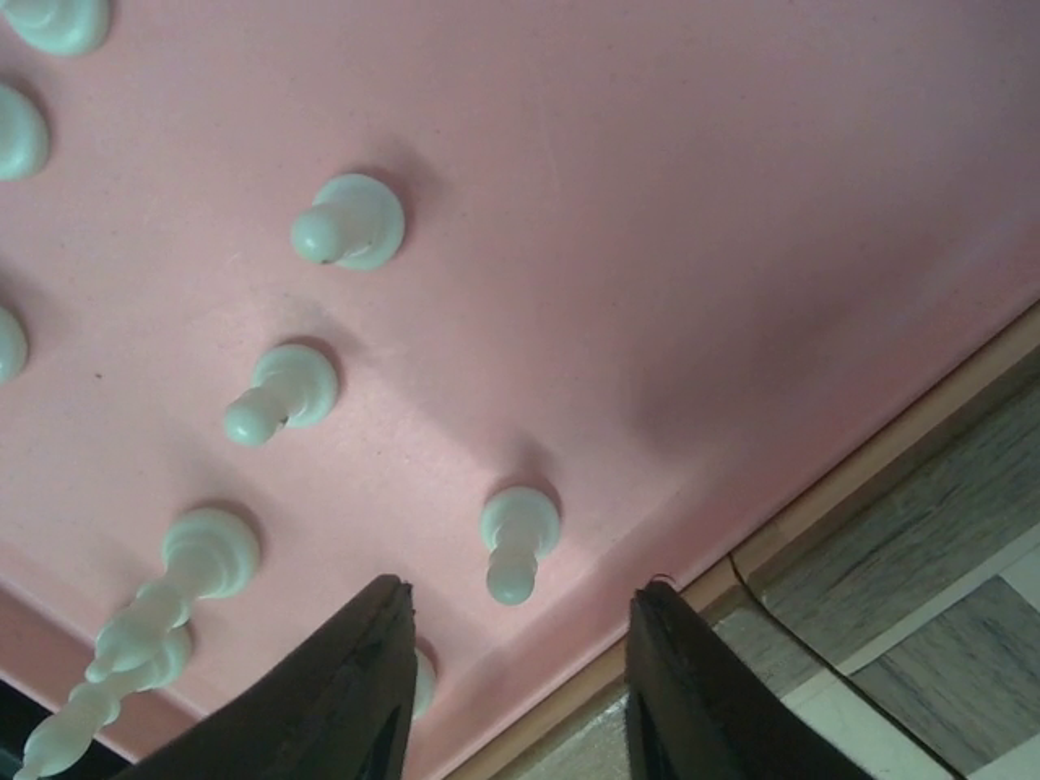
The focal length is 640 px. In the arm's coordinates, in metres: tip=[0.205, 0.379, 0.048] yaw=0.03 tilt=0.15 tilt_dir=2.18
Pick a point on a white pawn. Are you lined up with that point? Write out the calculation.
White pawn: pixel (515, 541)
Where the gripper would land: (535, 559)
Gap right in the image ≈ -0.005 m
Gap up in the image ≈ -0.001 m
Image right, in the arm's axes = (cos(yaw), sin(yaw)) = (cos(0.03), sin(0.03)) = (1.000, 0.030)
Image up, in the arm's axes = (-sin(yaw), cos(yaw)) = (-0.030, 1.000)
Move = gap right × image right + gap up × image up = -0.005 × (1.000, 0.030) + (-0.001) × (-0.030, 1.000) = (-0.005, -0.001) m
Goal = tip + move = (0.205, 0.379) + (-0.005, -0.001) = (0.200, 0.378) m
Length of the move = √((-0.005)² + (-0.001)²) = 0.005 m
Lined up (within 0.02 m)? 0.005 < 0.02, so yes
